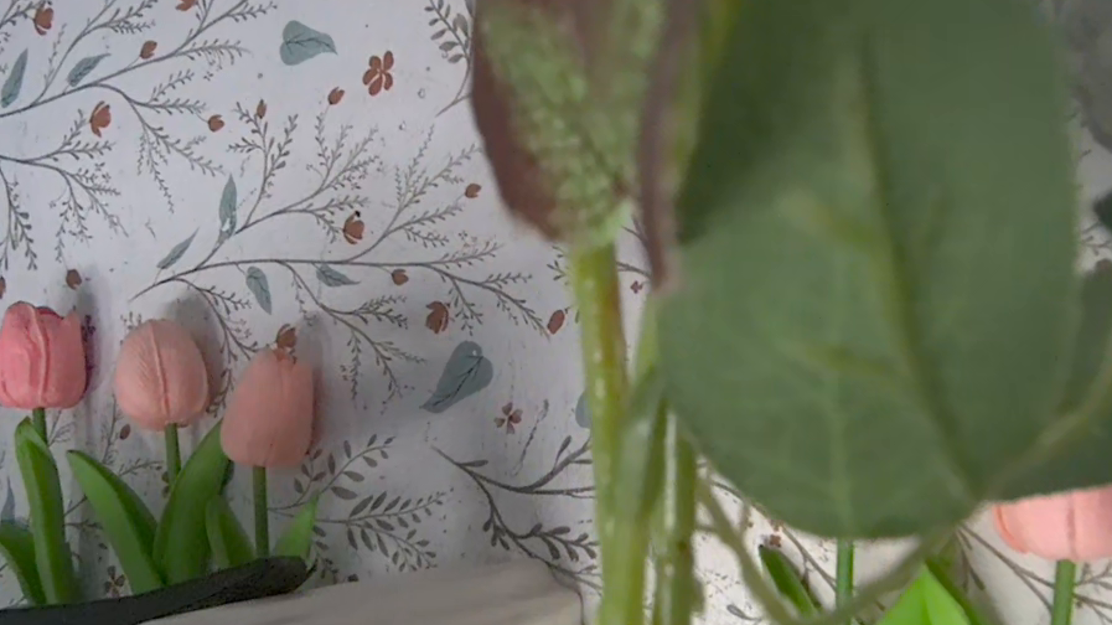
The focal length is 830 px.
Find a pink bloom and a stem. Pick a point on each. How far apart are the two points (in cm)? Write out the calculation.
Pink bloom: pixel (35, 361), depth ≈ 37.3 cm
Stem: pixel (1067, 573), depth ≈ 22.1 cm
Gap across the image ≈ 39.1 cm
Depth gap = 37.3 − 22.1 = 15.2 cm
Distance = √(gap across the image² + depth gap²) = √(39.1² + 15.2²) = 42.0 cm
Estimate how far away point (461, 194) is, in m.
0.323
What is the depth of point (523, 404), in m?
0.306
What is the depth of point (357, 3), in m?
0.349
